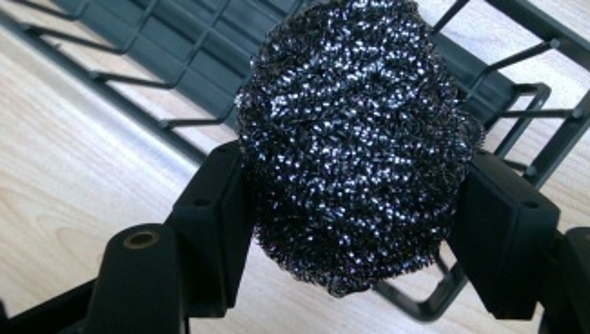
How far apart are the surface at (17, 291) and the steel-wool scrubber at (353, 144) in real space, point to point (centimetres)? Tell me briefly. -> As the crow flies, the surface at (17, 291) to the steel-wool scrubber at (353, 144) is 27.5 centimetres.
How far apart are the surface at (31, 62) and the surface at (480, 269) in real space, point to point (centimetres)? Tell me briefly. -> As the crow flies, the surface at (31, 62) to the surface at (480, 269) is 26.1 centimetres.
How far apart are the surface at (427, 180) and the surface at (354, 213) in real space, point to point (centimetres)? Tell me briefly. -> As the crow flies, the surface at (427, 180) to the surface at (354, 213) is 1.5 centimetres.
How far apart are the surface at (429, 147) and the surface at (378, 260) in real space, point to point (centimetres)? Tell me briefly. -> As the crow flies, the surface at (429, 147) to the surface at (378, 260) is 2.3 centimetres.
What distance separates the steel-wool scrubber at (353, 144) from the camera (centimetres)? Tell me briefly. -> The steel-wool scrubber at (353, 144) sits 6.7 centimetres from the camera.
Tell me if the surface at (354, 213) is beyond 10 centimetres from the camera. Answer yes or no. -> No
